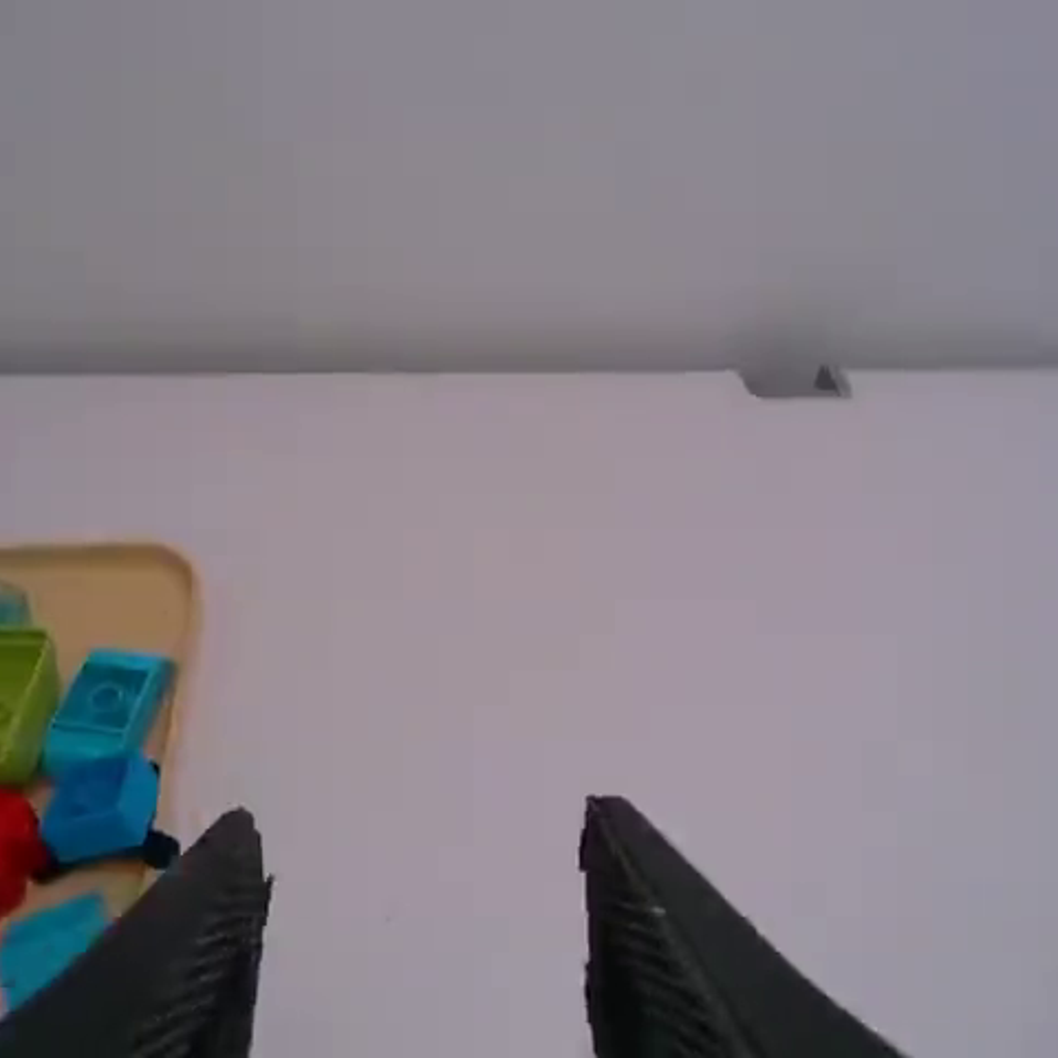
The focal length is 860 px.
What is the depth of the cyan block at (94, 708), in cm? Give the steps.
Actual span ≈ 3.7 cm
Edges: (65, 694), (146, 734)
Apparent span = √((146 - 65)² + (734 - 694)²) = 90 px
Distance = focal length · actual span / apparent span = 860 · 3.7 / 90 = 35.4 cm
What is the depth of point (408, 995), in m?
0.293
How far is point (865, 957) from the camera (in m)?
0.302
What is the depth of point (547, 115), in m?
0.474
